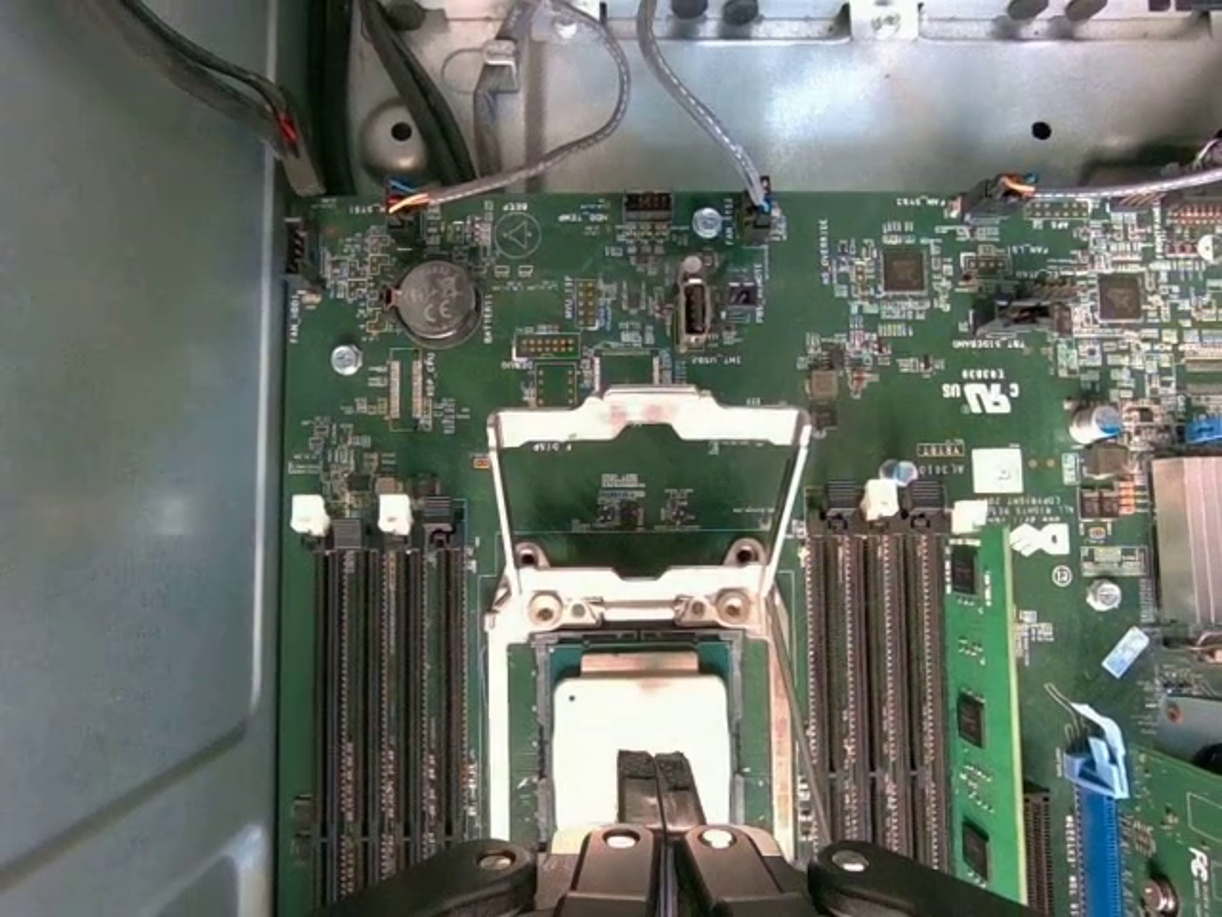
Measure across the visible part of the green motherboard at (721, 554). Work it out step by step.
True span ≈ 22.5 cm
Endpoints: (283, 554), (1154, 554)
Apparent span = 1154 - 283 = 871 px
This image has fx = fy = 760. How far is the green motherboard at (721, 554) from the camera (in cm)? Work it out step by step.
Depth = focal length · true span / apparent span = 760 · 22.5 / 871 = 19.6 cm
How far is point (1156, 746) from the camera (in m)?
0.173
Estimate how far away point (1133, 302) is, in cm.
19.9
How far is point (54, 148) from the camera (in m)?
0.117
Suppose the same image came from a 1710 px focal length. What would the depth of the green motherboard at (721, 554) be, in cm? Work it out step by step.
Depth = focal length · true span / apparent span = 1710 · 22.5 / 871 = 44.2 cm
